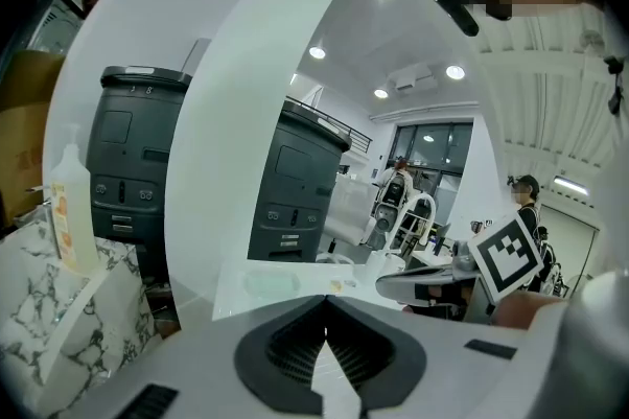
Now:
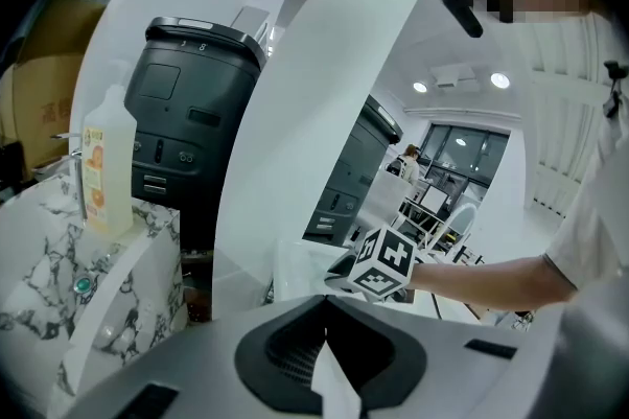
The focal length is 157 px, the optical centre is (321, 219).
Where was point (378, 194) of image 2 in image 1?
[347, 203]
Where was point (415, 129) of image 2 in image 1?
[382, 134]
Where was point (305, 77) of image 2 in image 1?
[216, 109]
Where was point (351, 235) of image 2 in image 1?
[327, 247]
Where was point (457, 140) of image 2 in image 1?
[424, 137]
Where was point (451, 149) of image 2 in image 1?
[420, 147]
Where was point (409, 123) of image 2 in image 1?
[376, 130]
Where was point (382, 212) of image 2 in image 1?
[353, 219]
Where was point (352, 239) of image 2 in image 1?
[330, 251]
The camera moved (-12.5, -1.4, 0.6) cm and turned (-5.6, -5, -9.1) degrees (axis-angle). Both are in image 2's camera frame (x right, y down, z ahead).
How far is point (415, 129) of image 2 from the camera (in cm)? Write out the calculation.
Same point in image 1: (382, 134)
Lens distortion: too large to triangulate
Depth ~ 554.1 cm
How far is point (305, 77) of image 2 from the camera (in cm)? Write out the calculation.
Same point in image 1: (216, 109)
Lens distortion: too large to triangulate
Depth ~ 23.7 cm
